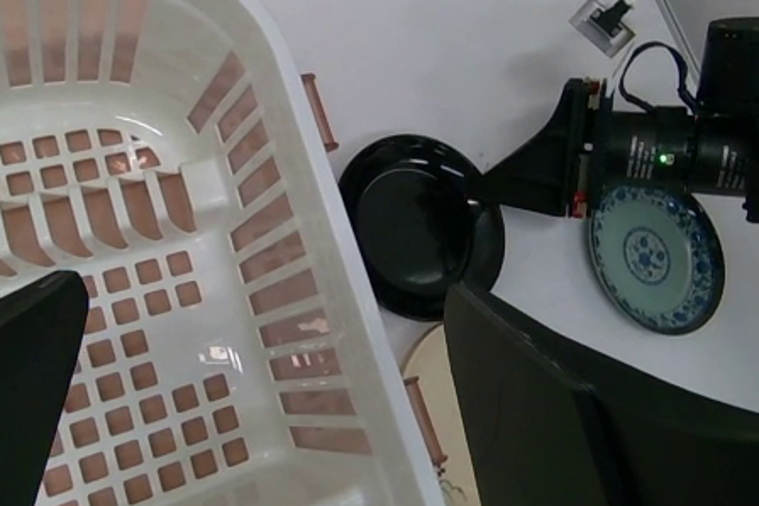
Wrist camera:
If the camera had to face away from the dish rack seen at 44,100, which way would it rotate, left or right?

right

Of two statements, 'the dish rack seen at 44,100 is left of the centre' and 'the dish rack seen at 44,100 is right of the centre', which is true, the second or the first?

the first

